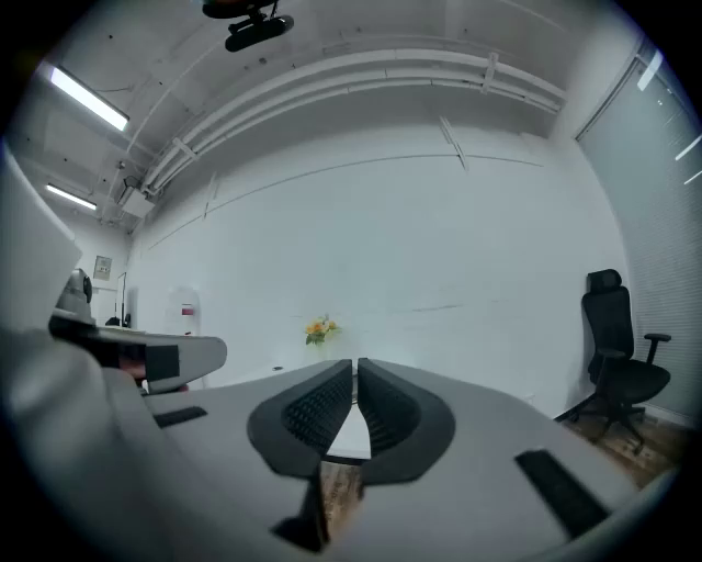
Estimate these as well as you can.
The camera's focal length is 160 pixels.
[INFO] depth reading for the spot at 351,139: 45 inches
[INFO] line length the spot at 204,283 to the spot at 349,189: 59 inches
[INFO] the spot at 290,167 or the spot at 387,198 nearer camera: the spot at 387,198
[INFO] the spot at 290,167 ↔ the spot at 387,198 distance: 35 inches
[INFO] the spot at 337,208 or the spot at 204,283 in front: the spot at 337,208
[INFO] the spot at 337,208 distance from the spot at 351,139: 27 inches
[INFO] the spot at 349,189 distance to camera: 41 inches
